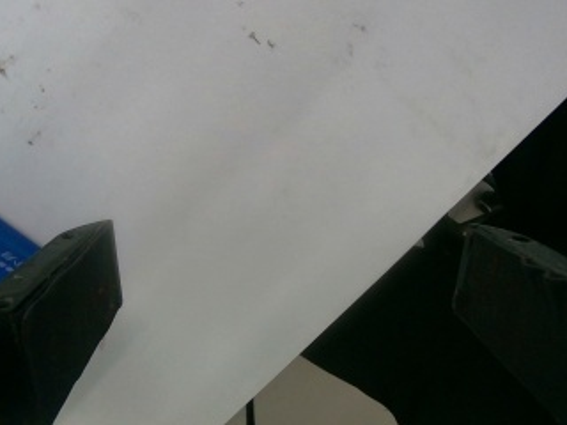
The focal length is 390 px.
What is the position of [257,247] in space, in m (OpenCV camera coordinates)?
(-0.020, 0.026, 0.285)

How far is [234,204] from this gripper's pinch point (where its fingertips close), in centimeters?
16.6

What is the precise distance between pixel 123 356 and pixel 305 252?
0.163 metres

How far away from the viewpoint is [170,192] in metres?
0.263

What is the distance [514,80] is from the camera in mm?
282

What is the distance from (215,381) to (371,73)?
0.859 ft

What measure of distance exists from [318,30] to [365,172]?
0.101 metres

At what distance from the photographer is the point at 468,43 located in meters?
0.271

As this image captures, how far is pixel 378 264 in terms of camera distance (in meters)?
0.303

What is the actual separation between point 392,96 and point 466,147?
0.224 ft

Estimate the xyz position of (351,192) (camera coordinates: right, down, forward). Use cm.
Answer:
(4.9, -1.5, 28.5)

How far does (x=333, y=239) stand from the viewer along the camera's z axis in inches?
11.51

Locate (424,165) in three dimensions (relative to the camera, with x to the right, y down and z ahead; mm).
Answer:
(101, -34, 288)

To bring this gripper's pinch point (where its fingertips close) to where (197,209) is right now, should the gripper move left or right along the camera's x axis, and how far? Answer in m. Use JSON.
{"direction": "left", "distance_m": 0.061}

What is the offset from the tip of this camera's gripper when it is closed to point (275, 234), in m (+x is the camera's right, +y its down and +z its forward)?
(-0.006, 0.009, 0.171)

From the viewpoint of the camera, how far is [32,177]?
24.6cm

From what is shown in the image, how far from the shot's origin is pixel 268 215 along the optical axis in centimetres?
28.1

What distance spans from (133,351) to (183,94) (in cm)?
19.7

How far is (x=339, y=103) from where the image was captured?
0.880ft

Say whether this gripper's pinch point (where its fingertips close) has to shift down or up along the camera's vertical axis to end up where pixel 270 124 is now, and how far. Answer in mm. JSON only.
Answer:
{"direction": "up", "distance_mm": 68}

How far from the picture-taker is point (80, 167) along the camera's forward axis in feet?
0.807

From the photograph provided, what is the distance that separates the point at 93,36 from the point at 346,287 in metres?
0.249
